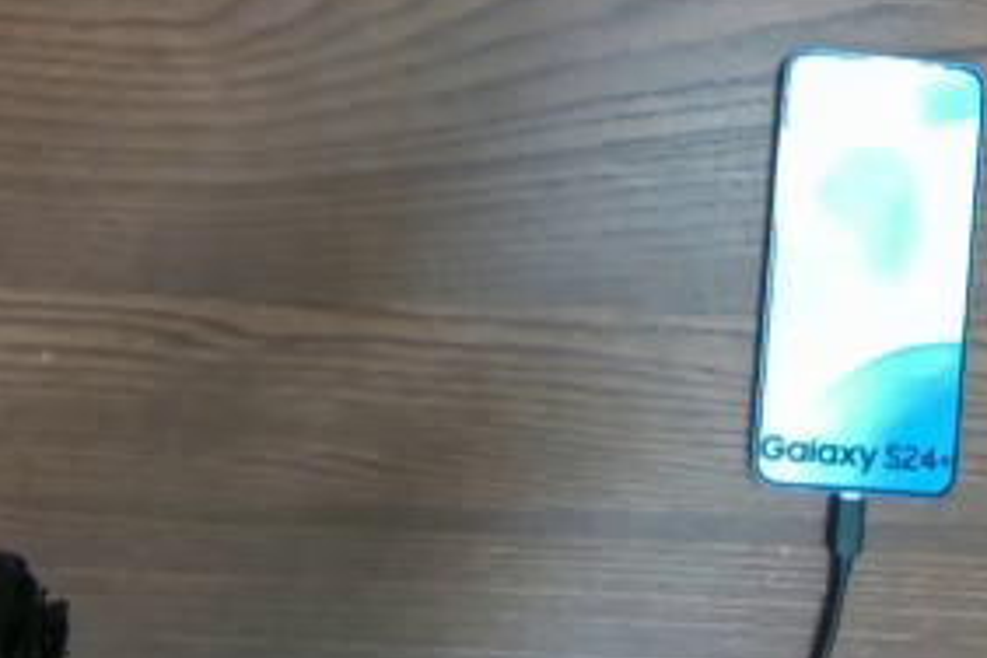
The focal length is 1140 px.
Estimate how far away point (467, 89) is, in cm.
41.1
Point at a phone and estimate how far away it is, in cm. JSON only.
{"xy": [876, 141], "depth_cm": 41.3}
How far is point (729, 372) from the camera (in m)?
0.416
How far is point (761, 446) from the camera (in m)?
0.409
